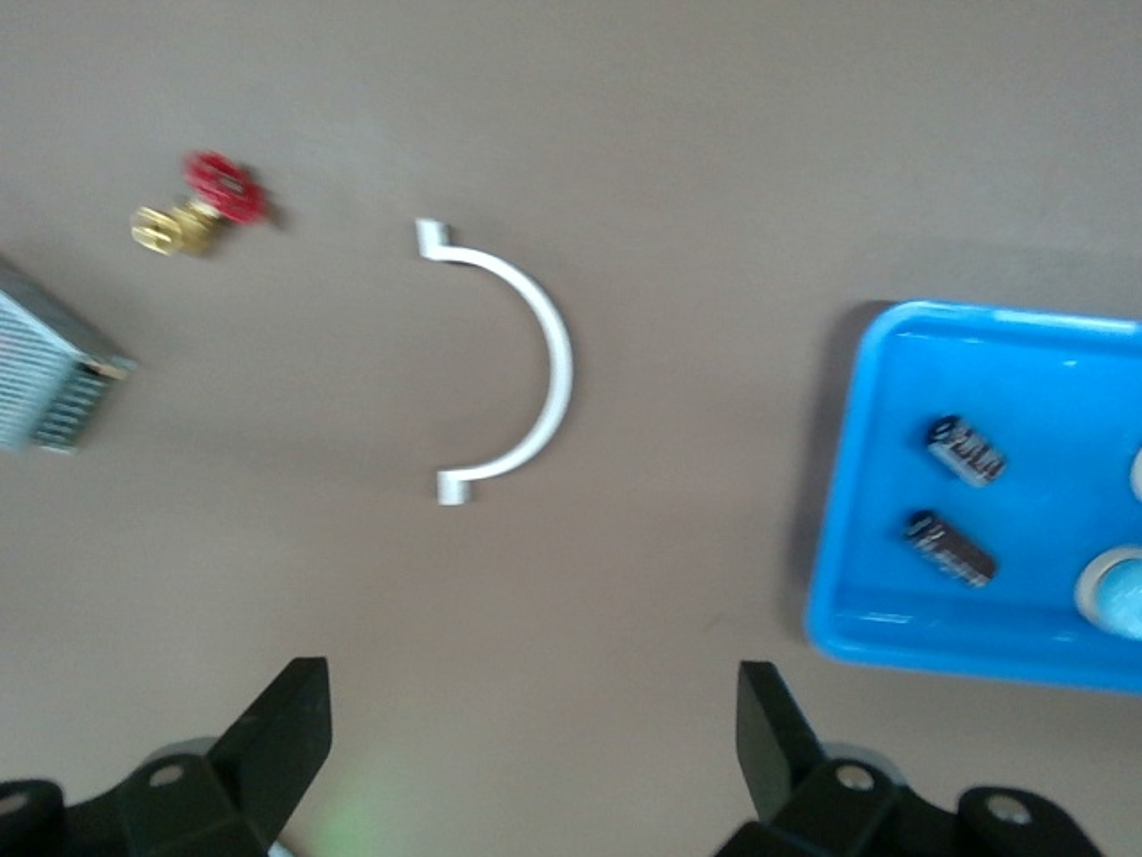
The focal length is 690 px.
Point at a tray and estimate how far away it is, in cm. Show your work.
Pixel: (1048, 382)
Endpoints: (971, 673), (1010, 309)
Size in pixels = √((1010 − 971)² + (673 − 309)²) = 366 px
Real size ≈ 26.4 cm
Depth = focal length × real size ÷ size in pixels = 690 × 26.4 ÷ 366 = 49.8 cm
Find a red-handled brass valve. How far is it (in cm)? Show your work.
Pixel: (227, 195)
Endpoints: (162, 255), (241, 170)
Size in pixels = √((241 − 162)² + (255 − 170)²) = 116 px
Real size ≈ 7.8 cm
Depth = focal length × real size ÷ size in pixels = 690 × 7.8 ÷ 116 = 46.4 cm
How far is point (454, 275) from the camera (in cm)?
48.5
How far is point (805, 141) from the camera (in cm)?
45.6
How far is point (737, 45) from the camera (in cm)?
44.4
